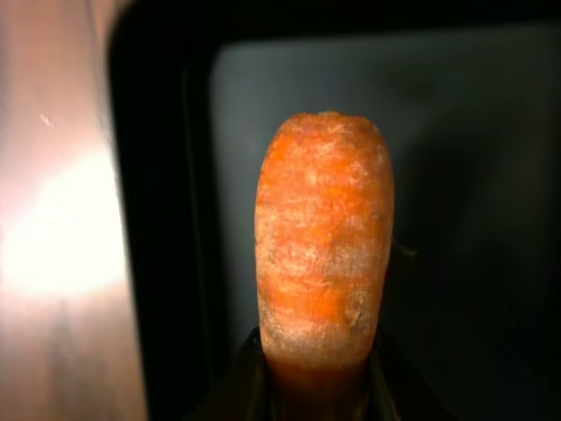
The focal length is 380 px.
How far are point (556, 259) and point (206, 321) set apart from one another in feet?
0.512

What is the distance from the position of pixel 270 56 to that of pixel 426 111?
0.069 metres

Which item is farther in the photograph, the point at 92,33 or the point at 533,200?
the point at 92,33

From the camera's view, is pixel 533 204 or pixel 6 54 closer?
pixel 533 204

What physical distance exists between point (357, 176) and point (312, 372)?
1.54 inches

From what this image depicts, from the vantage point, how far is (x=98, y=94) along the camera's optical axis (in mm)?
178

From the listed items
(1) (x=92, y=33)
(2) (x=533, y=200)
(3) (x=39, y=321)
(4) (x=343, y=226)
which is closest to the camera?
(4) (x=343, y=226)

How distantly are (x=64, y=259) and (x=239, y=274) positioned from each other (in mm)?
88

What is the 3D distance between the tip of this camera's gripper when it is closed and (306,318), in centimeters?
2.7

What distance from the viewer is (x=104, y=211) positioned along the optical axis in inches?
7.23

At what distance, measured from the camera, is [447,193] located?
15.6 cm

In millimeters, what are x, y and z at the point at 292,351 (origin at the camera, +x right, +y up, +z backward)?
(3, -27, -74)

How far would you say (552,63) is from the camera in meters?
0.145

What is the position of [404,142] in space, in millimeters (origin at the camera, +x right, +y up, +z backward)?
(52, 29, -155)

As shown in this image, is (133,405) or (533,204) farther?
(133,405)

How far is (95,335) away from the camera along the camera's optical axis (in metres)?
0.194

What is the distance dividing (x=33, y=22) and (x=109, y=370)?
16.6cm

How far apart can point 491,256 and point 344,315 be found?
116 mm

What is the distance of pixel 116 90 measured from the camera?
0.144 m

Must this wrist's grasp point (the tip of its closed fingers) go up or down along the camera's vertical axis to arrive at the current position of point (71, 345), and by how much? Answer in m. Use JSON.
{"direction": "down", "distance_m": 0.033}

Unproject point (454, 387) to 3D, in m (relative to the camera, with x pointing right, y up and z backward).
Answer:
(0.078, -0.080, -0.164)

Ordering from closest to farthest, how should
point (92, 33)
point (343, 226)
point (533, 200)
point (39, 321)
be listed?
point (343, 226), point (533, 200), point (92, 33), point (39, 321)

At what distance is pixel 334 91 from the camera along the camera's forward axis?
0.157 m

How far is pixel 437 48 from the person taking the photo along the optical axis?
0.150m

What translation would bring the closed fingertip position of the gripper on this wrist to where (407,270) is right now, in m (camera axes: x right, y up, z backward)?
(0.048, 0.008, -0.066)

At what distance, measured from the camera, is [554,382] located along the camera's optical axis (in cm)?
15.9

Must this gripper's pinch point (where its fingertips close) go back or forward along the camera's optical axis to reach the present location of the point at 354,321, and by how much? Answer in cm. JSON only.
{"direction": "back", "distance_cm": 2.3}
